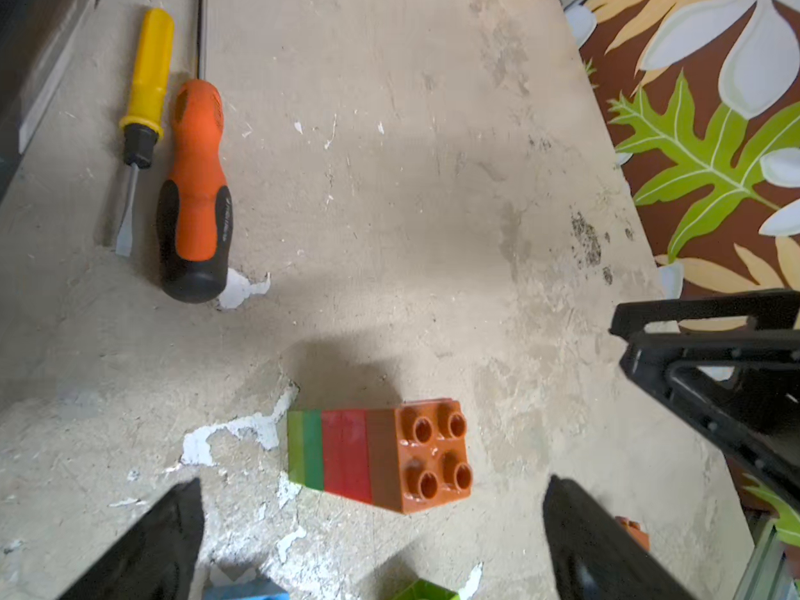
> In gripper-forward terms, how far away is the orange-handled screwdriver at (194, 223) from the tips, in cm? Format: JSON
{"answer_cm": 11.4}
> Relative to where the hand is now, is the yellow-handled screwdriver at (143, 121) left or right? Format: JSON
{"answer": "left"}
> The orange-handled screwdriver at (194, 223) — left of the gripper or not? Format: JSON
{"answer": true}
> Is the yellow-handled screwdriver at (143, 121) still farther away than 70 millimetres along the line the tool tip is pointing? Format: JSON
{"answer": true}
